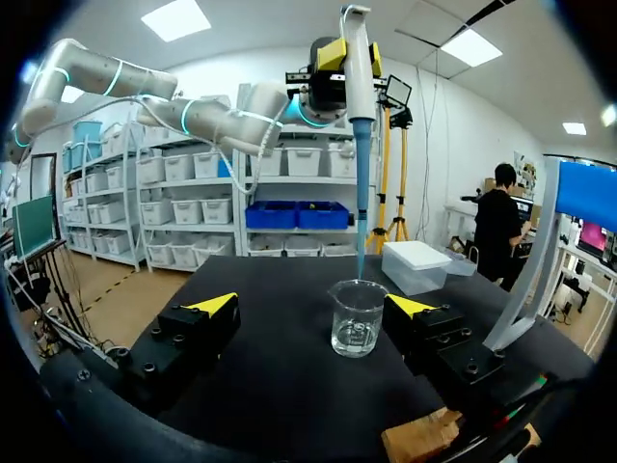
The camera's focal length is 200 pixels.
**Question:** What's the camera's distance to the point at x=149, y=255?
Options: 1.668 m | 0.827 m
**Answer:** 1.668 m

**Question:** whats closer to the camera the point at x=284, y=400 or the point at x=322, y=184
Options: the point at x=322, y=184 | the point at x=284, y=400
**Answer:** the point at x=284, y=400

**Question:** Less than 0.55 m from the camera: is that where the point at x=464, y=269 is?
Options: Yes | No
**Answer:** Yes

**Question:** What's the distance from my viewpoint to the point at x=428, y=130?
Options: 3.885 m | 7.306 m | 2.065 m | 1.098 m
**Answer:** 2.065 m

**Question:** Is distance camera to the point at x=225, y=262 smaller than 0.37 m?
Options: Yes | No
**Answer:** No

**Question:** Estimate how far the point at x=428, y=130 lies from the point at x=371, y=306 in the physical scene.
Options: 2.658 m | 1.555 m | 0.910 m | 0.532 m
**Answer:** 2.658 m

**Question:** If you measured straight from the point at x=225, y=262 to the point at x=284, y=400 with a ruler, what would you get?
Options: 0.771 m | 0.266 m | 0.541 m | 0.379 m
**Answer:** 0.379 m

